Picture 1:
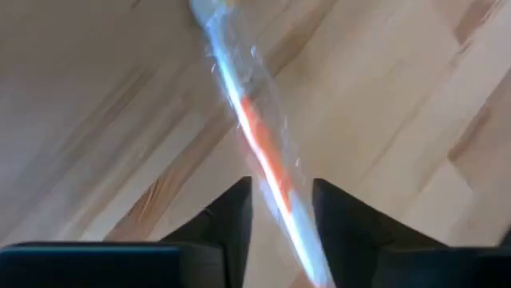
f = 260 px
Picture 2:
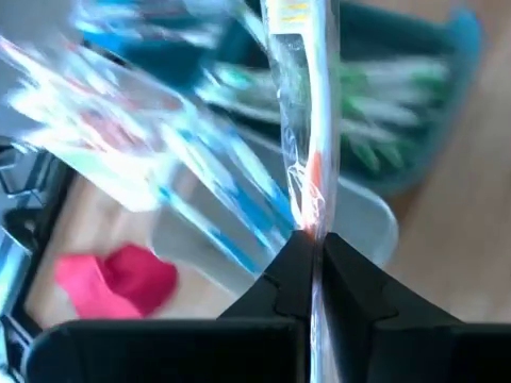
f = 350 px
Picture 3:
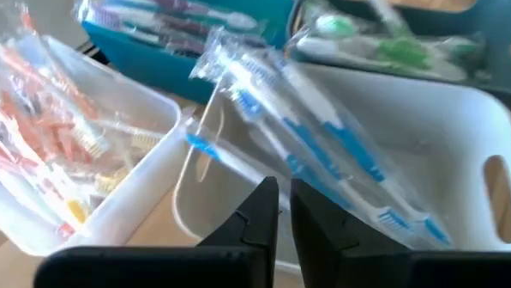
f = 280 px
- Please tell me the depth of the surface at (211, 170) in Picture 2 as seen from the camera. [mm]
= 310
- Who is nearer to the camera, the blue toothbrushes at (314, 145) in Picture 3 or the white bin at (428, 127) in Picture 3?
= blue toothbrushes
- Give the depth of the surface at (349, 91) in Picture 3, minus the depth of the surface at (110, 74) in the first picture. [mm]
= 111
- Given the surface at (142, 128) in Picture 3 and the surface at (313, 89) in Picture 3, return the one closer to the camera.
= surface at (313, 89) in Picture 3
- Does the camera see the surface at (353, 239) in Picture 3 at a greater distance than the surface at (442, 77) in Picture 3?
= No.
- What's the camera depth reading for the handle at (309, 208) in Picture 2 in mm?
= 104
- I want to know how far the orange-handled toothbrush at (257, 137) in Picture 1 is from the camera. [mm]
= 127
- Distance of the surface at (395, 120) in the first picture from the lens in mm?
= 158
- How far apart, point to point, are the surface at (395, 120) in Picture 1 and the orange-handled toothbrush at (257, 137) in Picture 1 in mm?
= 90
